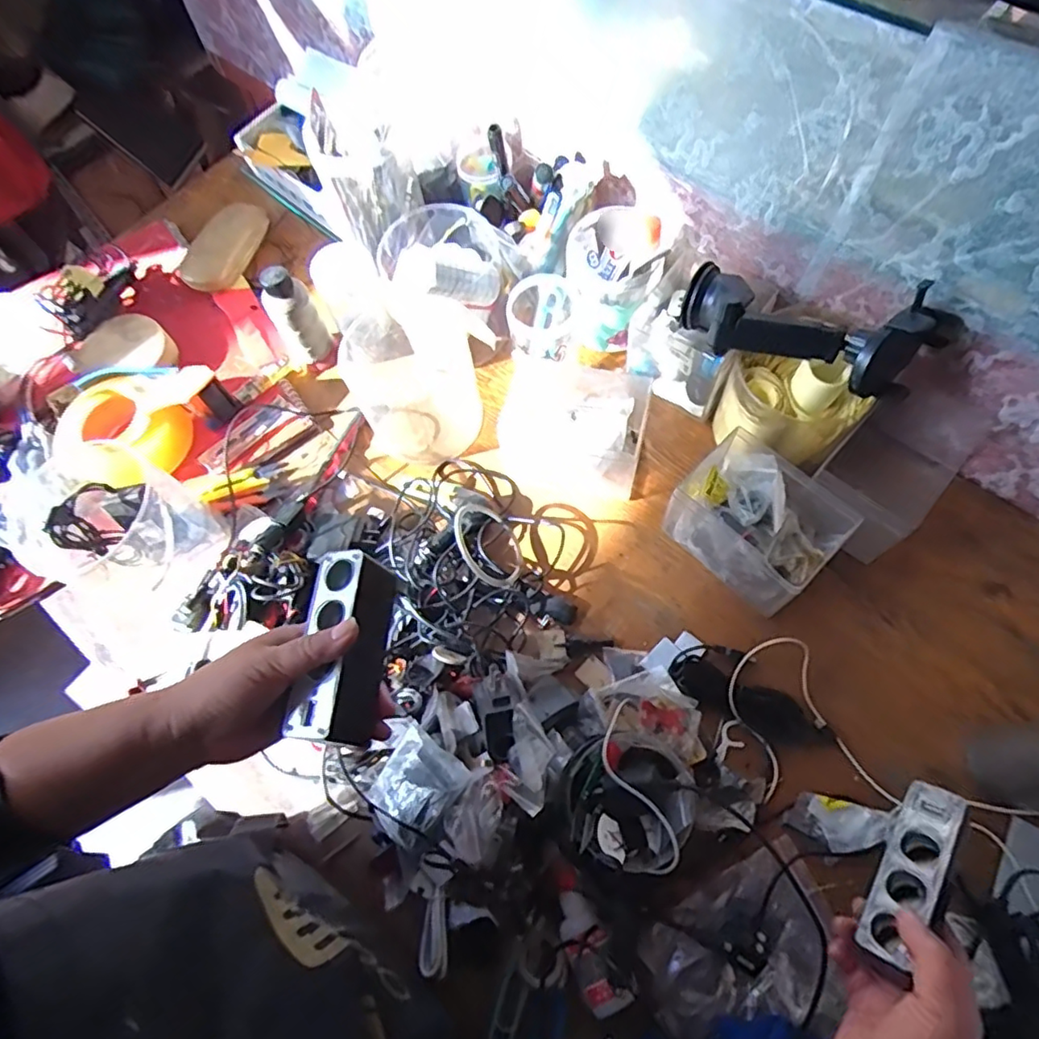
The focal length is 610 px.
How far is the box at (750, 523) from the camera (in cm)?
56.8
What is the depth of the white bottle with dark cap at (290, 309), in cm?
68.7
